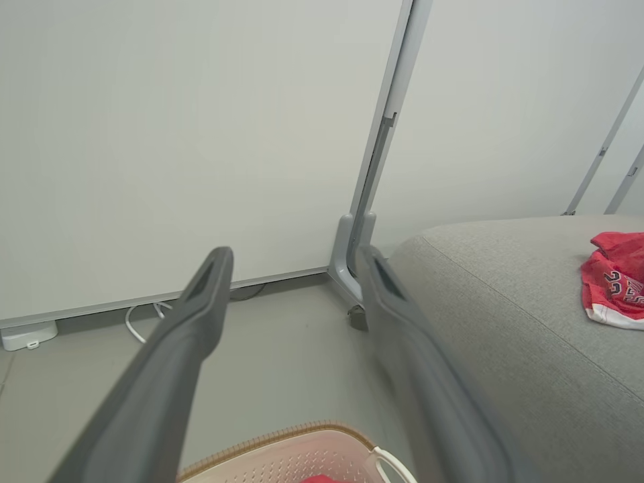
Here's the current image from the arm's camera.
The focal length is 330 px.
I need to know: is point column 63, row 213 over 1 metre from the camera?
A) No
B) Yes
A
What's the z-distance of point column 529, row 153 from the camera?
A) 4.845 metres
B) 2.942 metres
C) 1.085 metres
D) 1.787 metres
C
what is distance of point column 479, row 186 to the camera
A) 1.799 metres
B) 0.623 metres
C) 1.058 metres
D) 0.366 metres
C
Depth estimate for point column 618, row 290, please.
A) 0.222 metres
B) 0.422 metres
C) 0.802 metres
B
